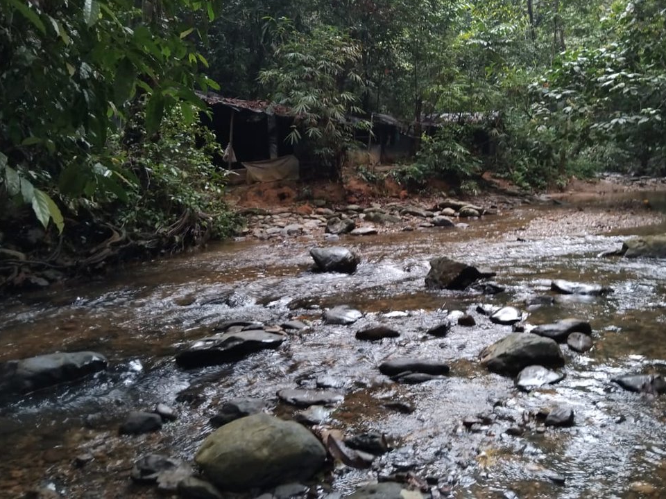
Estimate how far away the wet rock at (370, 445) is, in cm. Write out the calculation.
Edges: (344, 441), (390, 449)
Real size ~ 21.4 cm
Size in pixels = sqrt((390 - 344)**2 + (449 - 441)**2) = 47 px
Focal length ~ 580 px
Depth = focal length * real size / size in pixels = 580 * 21.4 / 47 = 264.1 cm
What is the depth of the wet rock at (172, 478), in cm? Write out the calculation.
Edges: (184, 463), (161, 491)
Real size ~ 15.1 cm
Size in pixels = sqrt((184 - 161)**2 + (491 - 463)**2) = 36 px
Depth = focal length * real size / size in pixels = 580 * 15.1 / 36 = 243.3 cm
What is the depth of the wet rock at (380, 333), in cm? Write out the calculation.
Edges: (354, 336), (397, 329)
Real size ~ 32.2 cm
Size in pixels = sqrt((397 - 354)**2 + (336 - 329)**2) = 44 px
Depth = focal length * real size / size in pixels = 580 * 32.2 / 44 = 424.5 cm
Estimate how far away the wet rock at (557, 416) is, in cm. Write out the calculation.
Edges: (544, 418), (574, 418)
Real size ~ 14.8 cm
Size in pixels = 574 - 544 = 30 px
Depth = focal length * real size / size in pixels = 580 * 14.8 / 30 = 286.1 cm
